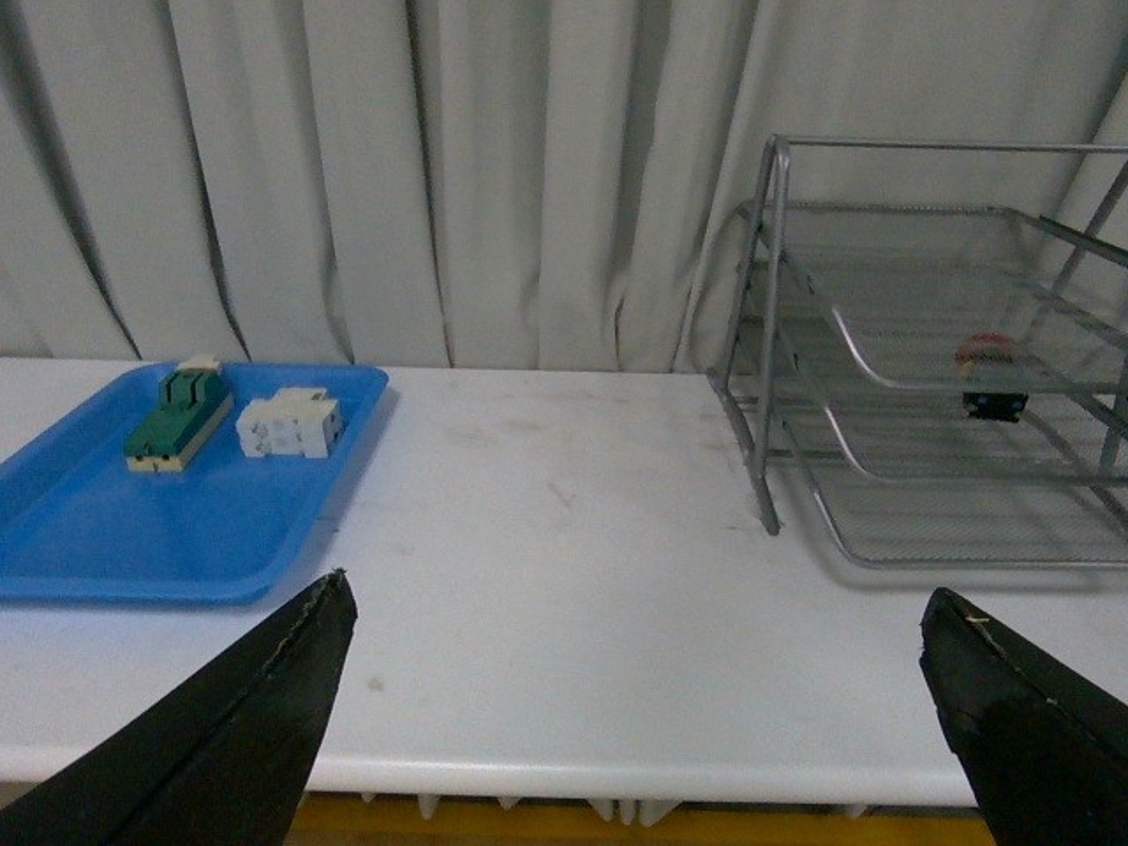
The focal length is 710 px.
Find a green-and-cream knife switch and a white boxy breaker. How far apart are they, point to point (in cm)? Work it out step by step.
Green-and-cream knife switch: at (178, 418), depth ≈ 61.0 cm
White boxy breaker: at (286, 425), depth ≈ 59.6 cm
Difference across the image ≈ 10.0 cm
Depth difference = 61.0 − 59.6 = 1.4 cm
Distance = √(difference across the image² + depth difference²) = √(10.0² + 1.4²) = 10.1 cm
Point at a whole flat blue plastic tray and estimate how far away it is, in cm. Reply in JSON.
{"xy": [178, 512], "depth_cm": 54.2}
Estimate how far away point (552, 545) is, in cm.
51.9
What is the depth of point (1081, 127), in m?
0.609
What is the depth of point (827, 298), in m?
0.449
